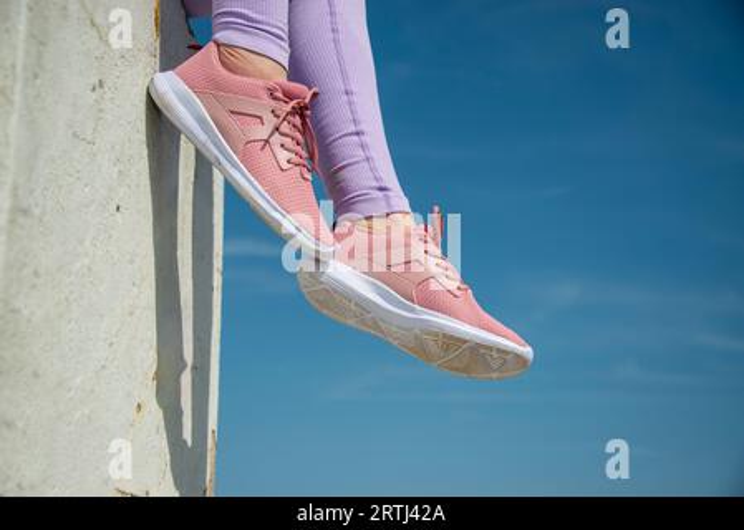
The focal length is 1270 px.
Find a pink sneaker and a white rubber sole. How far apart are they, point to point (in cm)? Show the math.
Pink sneaker: pixel (413, 300), depth ≈ 127.3 cm
White rubber sole: pixel (411, 325), depth ≈ 126.3 cm
Offset across the image ≈ 2.5 cm
Depth offset = 127.3 − 126.3 = 1.0 cm
Total distance = √(offset across the image² + depth offset²) = √(2.5² + 1.0²) = 2.7 cm
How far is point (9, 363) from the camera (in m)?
0.994
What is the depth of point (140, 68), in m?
1.220
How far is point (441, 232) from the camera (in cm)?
136.6
